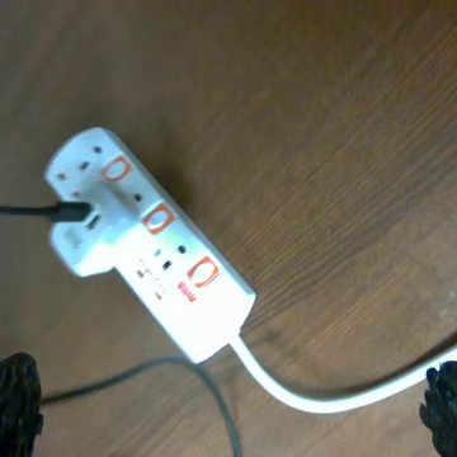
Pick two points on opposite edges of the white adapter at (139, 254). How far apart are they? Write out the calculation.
Actual size ≈ 21.2 cm
Edges: (53, 157), (221, 347)
Apparent size = √((221 - 53)² + (347 - 157)²) = 254 px
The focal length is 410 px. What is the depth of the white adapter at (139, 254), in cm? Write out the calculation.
Distance = focal length × actual size / apparent size = 410 × 21.2 / 254 = 34.2 cm
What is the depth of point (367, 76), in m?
0.291
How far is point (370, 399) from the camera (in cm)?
28.9
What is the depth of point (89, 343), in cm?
36.9
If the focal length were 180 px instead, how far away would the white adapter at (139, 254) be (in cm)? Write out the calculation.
Distance = focal length × actual size / apparent size = 180 × 21.2 / 254 = 15.0 cm
